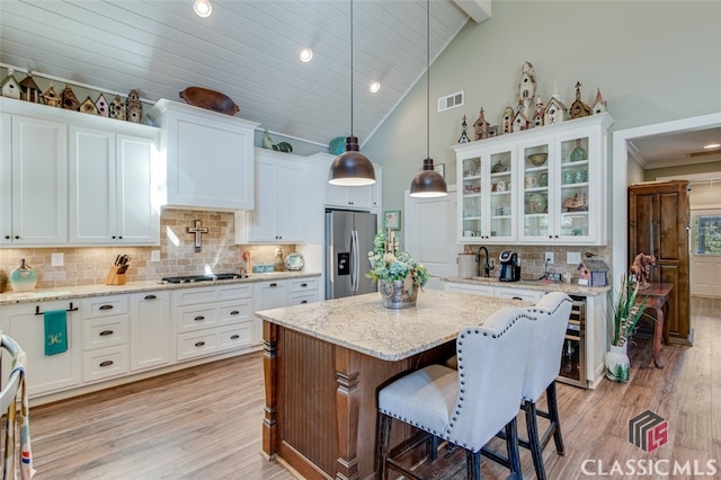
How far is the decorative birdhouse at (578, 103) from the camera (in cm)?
357.6
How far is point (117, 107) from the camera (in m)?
3.506
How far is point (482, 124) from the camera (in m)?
4.281
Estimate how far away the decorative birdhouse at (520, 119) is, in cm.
395.5
